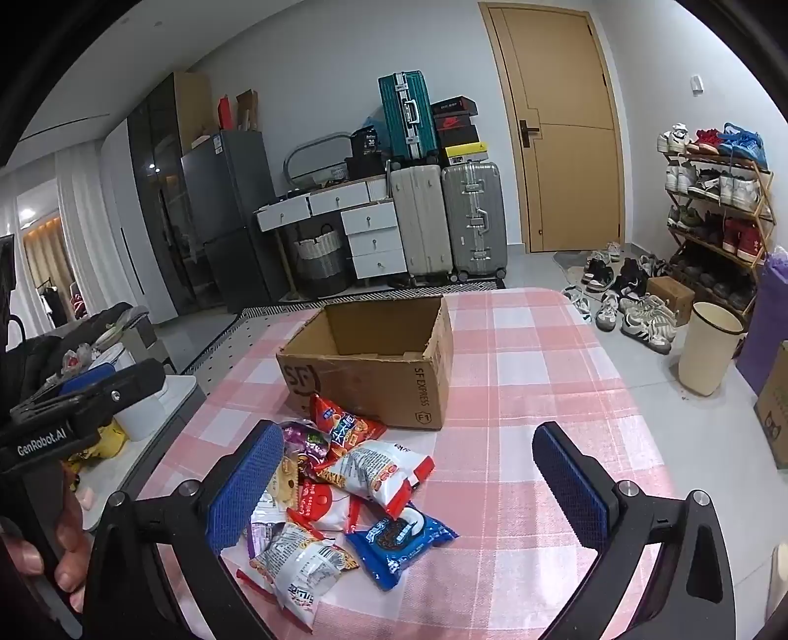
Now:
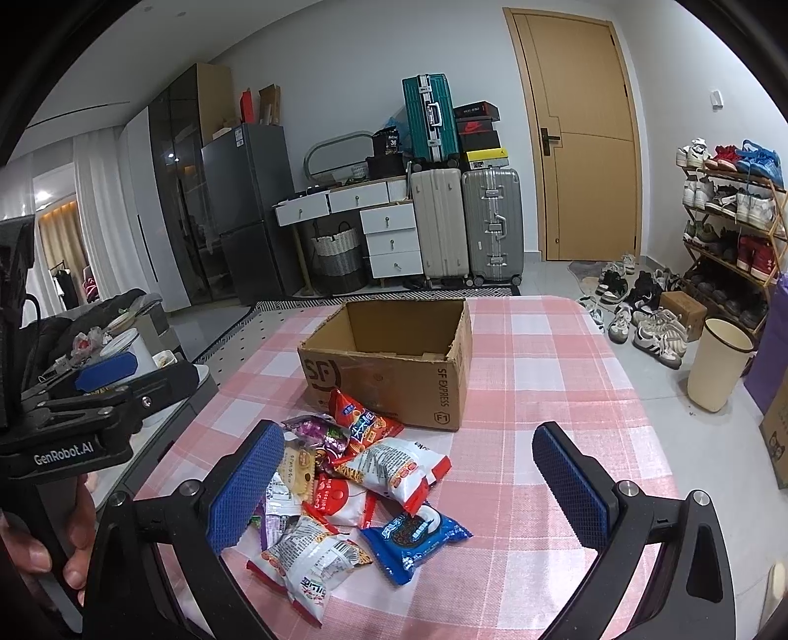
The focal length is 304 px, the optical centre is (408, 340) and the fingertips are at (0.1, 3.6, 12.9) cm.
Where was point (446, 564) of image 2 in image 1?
[433, 566]
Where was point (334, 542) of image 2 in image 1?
[318, 548]
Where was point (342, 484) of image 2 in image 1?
[325, 489]
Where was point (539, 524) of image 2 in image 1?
[527, 521]
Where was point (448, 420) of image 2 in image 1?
[430, 419]
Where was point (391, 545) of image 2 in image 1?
[376, 549]
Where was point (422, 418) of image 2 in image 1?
[404, 419]
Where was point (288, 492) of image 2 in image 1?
[272, 499]
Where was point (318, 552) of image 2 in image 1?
[303, 558]
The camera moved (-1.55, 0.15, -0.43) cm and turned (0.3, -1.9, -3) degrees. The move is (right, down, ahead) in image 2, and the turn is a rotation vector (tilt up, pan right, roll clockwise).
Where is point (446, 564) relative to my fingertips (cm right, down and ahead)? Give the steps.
Match in image 1: (433, 566)
Lens distortion: too large to triangulate
Estimated depth ~ 22.1 cm
Right of the camera ~ 3.5 cm
Down from the camera ~ 20.6 cm
From the fingertips = (right, down, depth) - fingertips = (3.5, 20.6, 22.1) - (0.1, 3.6, 12.9) = (3.4, 17.0, 9.2) cm
Between the fingers? no
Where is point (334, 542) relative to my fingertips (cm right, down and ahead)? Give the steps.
Match in image 1: (318, 548)
Lens distortion: too large to triangulate
Estimated depth ~ 21.7 cm
Right of the camera ~ -6.5 cm
Down from the camera ~ 17.7 cm
From the fingertips = (right, down, depth) - fingertips = (-6.5, 17.7, 21.7) - (0.1, 3.6, 12.9) = (-6.6, 14.1, 8.8) cm
Between the fingers? no
